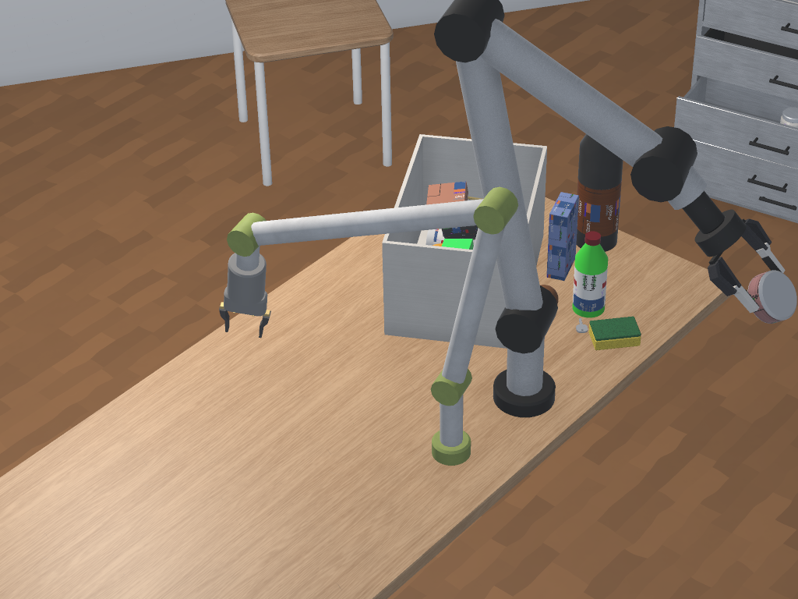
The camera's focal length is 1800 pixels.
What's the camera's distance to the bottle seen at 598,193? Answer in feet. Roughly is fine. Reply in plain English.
In camera coordinates, the bottle seen at 598,193 has a depth of 12 feet.

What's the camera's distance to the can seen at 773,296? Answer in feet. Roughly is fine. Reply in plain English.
In camera coordinates, the can seen at 773,296 has a depth of 10 feet.

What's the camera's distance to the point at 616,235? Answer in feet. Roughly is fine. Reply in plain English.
In camera coordinates, the point at 616,235 has a depth of 12 feet.

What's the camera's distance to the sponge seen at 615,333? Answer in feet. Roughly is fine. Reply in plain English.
In camera coordinates, the sponge seen at 615,333 has a depth of 11 feet.

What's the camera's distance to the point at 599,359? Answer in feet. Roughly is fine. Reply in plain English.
In camera coordinates, the point at 599,359 has a depth of 11 feet.

